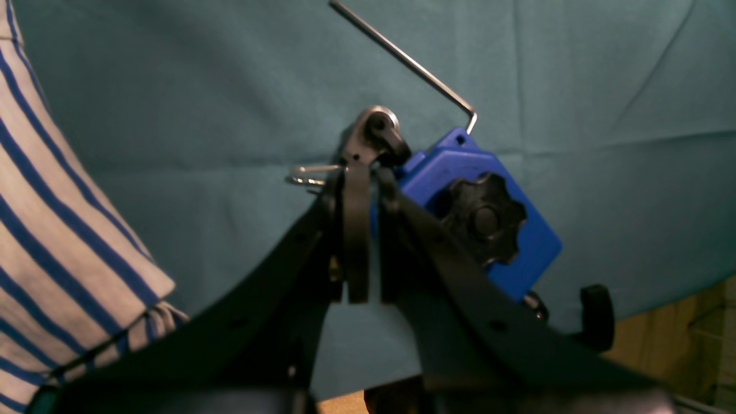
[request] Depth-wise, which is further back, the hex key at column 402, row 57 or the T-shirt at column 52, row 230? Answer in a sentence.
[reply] The hex key is the farther one.
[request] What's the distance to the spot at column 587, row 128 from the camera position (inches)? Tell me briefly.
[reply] Depth: 12 inches.
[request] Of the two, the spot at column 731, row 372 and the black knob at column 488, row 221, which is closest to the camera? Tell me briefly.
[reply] The black knob at column 488, row 221, it seems.
